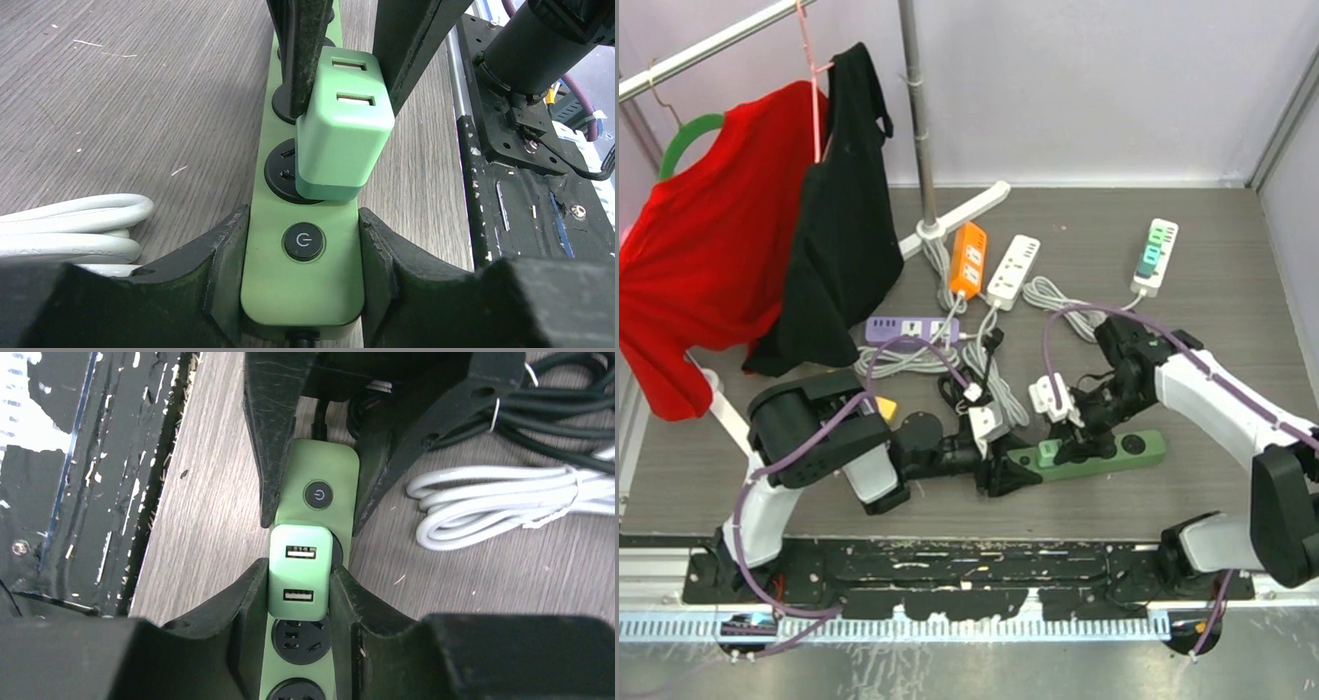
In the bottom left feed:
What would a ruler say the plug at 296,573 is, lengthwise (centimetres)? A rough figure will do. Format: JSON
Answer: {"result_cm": 4}
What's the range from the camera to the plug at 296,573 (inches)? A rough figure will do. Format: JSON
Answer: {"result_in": 5}
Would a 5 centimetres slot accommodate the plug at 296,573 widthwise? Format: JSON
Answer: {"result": true}
